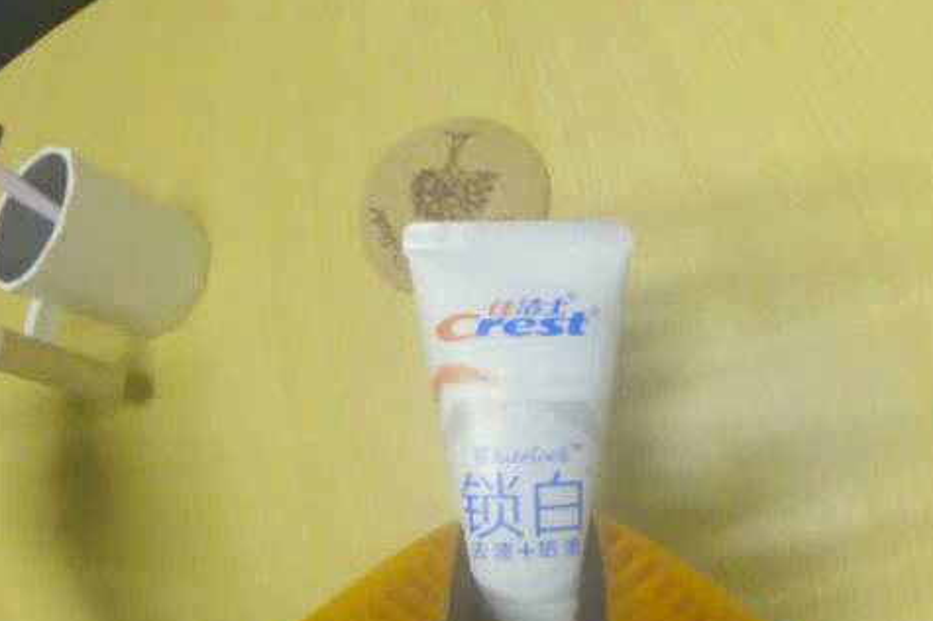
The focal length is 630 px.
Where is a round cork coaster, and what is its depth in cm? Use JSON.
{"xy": [456, 175], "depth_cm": 29.1}
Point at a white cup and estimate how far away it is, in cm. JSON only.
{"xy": [107, 264], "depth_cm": 25.1}
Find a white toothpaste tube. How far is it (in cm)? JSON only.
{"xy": [517, 283], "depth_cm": 11.3}
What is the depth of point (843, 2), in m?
0.27
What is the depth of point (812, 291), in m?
0.24
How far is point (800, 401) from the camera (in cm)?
22.3
